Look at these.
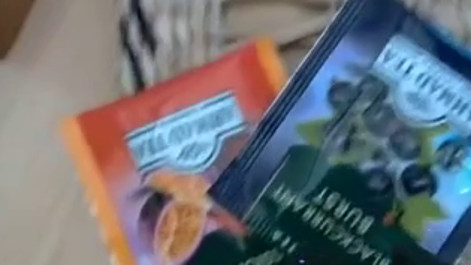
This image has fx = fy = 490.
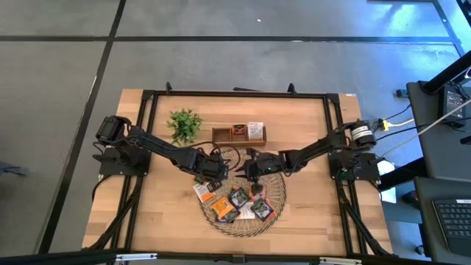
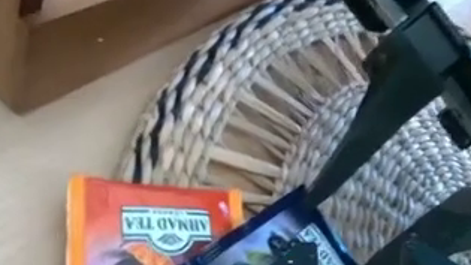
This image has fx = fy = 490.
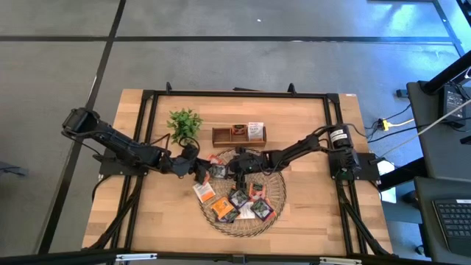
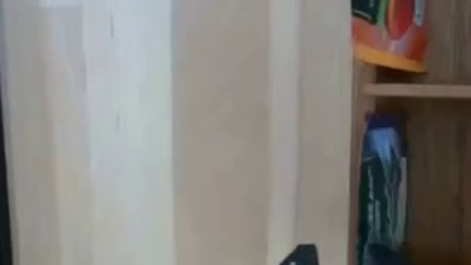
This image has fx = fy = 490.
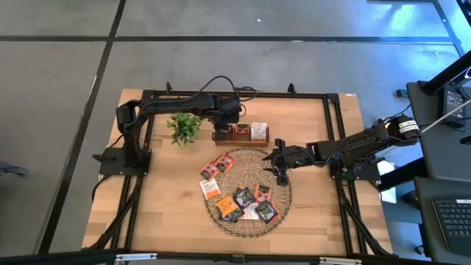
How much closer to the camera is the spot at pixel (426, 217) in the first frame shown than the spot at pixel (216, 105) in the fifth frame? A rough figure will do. 9 centimeters.
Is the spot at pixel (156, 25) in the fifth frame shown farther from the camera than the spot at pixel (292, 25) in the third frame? Nope.
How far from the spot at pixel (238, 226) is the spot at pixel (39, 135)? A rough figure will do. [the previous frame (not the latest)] 11 centimeters.
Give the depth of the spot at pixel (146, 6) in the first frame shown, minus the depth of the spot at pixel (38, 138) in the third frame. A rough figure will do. -3 centimeters.
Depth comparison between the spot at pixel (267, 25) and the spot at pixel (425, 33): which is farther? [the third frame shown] The spot at pixel (267, 25).
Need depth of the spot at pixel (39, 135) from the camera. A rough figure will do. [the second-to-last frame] 26 centimeters.
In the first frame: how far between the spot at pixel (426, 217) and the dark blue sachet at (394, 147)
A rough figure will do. 2 centimeters.
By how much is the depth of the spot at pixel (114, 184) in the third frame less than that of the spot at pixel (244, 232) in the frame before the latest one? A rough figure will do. 3 centimeters.
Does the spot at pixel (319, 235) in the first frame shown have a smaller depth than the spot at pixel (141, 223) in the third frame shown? Yep.
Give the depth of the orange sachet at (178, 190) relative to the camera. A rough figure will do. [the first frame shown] 14 centimeters.
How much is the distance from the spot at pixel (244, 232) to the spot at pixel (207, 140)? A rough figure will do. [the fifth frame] 4 centimeters.
